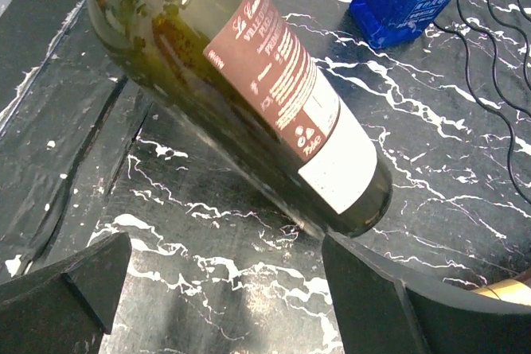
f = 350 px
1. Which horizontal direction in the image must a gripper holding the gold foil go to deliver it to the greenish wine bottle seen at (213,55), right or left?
left
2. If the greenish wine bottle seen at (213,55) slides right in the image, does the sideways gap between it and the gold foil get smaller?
yes
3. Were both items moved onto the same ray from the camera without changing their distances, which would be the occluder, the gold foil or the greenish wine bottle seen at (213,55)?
the greenish wine bottle
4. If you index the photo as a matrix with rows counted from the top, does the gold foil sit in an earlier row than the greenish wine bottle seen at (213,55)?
no
